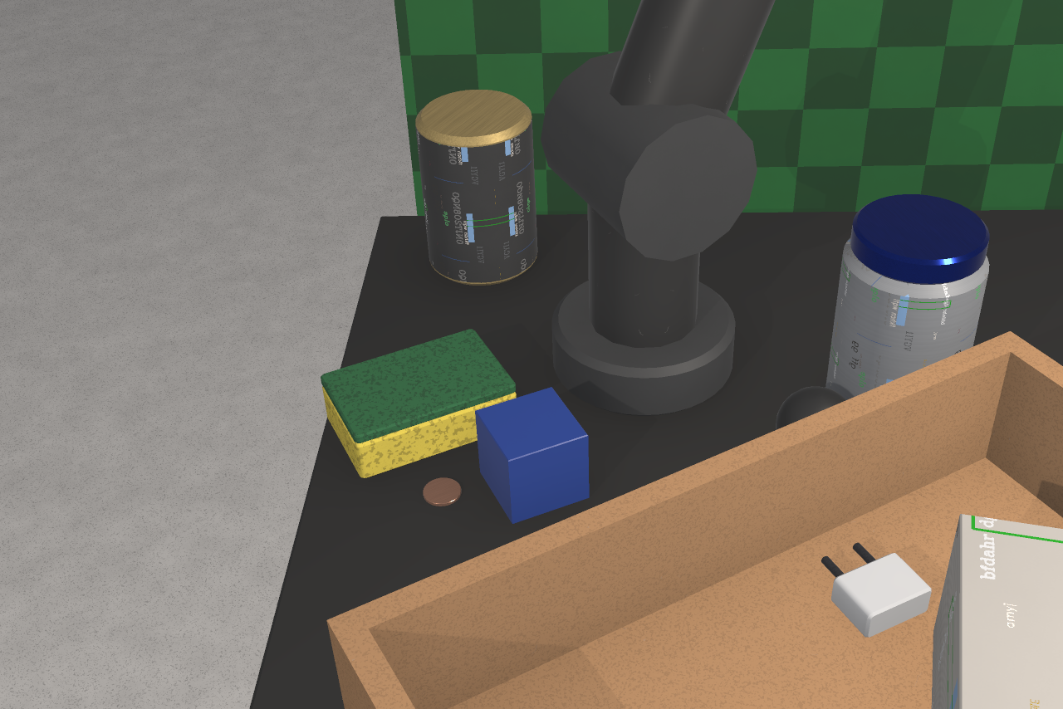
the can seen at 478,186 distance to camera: 800mm.
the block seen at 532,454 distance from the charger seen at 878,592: 180mm.
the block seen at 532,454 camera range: 648mm.
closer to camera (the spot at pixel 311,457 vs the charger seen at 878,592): The charger seen at 878,592.
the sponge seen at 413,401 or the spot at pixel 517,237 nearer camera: The sponge seen at 413,401.
